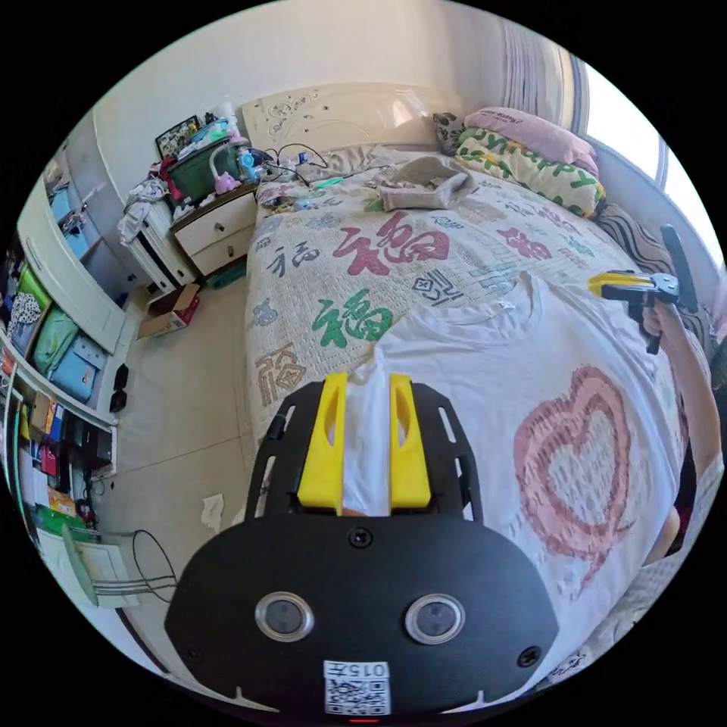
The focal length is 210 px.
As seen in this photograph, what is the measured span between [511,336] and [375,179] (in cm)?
73.2

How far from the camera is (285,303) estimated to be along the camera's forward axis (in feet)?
1.100

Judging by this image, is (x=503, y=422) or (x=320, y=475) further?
(x=503, y=422)

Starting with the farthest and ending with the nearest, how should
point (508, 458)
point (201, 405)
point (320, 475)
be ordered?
point (201, 405) → point (508, 458) → point (320, 475)

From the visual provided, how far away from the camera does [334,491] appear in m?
0.063

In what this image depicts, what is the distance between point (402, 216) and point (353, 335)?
361 millimetres

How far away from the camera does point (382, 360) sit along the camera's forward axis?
0.254m

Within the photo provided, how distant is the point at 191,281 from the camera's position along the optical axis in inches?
41.26

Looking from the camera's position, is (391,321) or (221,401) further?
(221,401)

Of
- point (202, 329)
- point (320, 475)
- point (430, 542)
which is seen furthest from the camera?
point (202, 329)

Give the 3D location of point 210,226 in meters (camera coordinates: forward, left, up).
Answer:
(0.834, 0.874, 0.805)

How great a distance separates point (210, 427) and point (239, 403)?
0.176 m

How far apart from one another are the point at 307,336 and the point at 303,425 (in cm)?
22.4

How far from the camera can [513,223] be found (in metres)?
0.412

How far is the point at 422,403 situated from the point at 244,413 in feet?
2.770

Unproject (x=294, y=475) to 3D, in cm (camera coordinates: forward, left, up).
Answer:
(6.6, 2.5, -3.6)

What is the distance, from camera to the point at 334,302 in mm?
316

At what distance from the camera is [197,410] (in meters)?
0.774

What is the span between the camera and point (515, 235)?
1.250 ft

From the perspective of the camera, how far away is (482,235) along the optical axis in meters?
0.374

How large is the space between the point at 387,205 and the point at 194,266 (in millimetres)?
1296

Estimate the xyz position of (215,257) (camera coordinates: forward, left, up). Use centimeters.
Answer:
(100.6, 93.3, 69.3)
